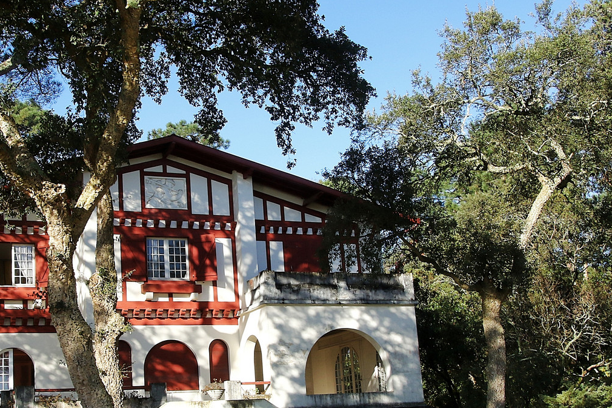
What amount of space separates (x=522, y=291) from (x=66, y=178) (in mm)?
12105

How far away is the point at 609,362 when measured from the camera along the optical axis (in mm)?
20127

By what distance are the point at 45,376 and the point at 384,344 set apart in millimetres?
10178

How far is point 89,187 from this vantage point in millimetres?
11096

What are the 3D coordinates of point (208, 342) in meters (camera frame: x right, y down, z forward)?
(-3.11, 4.44, 23.86)

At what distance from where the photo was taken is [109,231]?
43.5ft

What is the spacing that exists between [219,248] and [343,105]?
33.7 feet

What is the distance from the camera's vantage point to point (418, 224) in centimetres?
1736

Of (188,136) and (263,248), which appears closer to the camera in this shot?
(263,248)

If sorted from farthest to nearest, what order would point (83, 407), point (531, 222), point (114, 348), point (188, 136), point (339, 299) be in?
point (188, 136)
point (339, 299)
point (531, 222)
point (114, 348)
point (83, 407)

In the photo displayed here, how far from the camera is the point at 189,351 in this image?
77.8ft

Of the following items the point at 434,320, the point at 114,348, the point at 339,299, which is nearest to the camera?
the point at 114,348

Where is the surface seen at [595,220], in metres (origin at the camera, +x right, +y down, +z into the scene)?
(7.61, 0.46, 20.67)

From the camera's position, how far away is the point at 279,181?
25.6m

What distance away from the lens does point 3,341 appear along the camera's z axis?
72.0 ft

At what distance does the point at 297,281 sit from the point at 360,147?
566cm

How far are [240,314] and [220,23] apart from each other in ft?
38.3

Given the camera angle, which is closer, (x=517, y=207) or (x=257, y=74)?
(x=257, y=74)

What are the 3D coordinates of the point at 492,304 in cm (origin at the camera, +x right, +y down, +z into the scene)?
(388, 210, 1615)

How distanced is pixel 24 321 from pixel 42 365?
1426 mm

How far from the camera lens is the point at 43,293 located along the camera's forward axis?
2082cm

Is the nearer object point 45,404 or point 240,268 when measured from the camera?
point 45,404

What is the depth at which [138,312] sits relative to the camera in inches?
914
